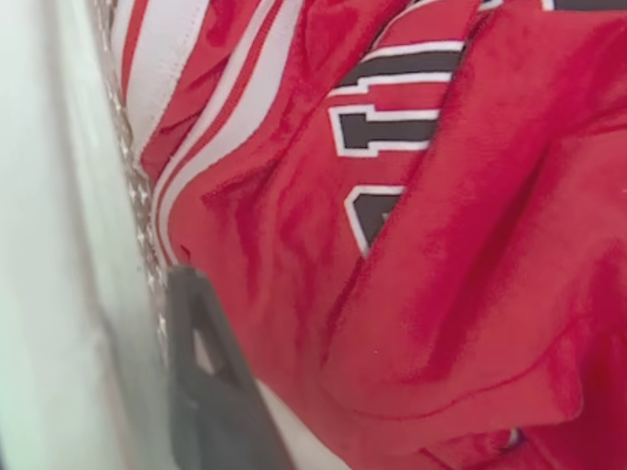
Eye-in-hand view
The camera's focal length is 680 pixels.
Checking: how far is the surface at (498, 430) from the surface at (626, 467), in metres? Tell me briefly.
0.030 m
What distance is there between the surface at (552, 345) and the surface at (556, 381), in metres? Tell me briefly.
roughly 0.010 m
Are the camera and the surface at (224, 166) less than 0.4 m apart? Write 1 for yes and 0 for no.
1
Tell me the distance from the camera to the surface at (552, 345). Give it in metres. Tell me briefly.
Roughly 0.189 m from the viewpoint.
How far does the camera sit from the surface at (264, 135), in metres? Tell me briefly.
Estimated at 0.202 m.
